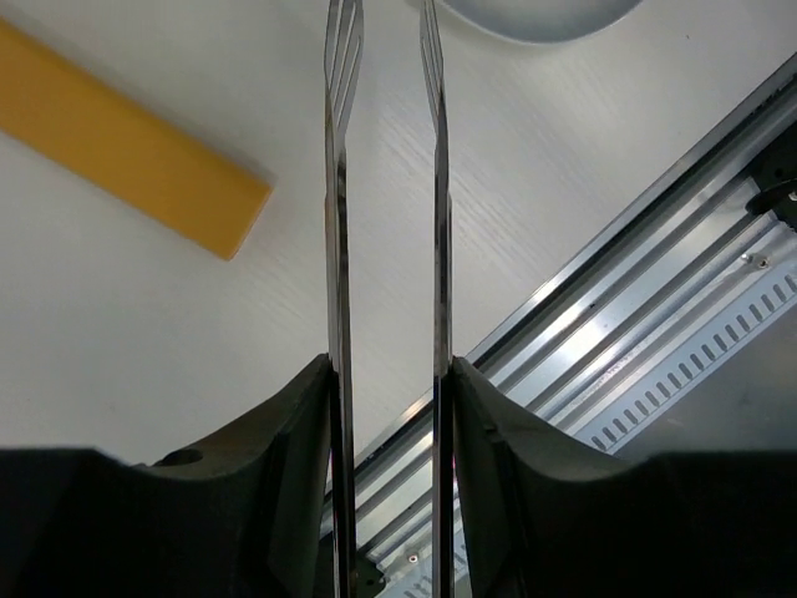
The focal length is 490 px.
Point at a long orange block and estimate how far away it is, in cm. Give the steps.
Pixel: (59, 111)
Endpoints: (90, 180), (137, 105)
Size in pixels = √((137 − 90)² + (180 − 105)²) = 89 px
Actual size ≈ 4.9 cm
Distance = focal length × actual size ÷ size in pixels = 490 × 4.9 ÷ 89 = 27.0 cm
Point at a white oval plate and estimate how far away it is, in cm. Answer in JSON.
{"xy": [529, 21], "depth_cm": 27.1}
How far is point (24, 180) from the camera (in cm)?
28.5
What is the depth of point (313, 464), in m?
0.11
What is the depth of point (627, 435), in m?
0.39
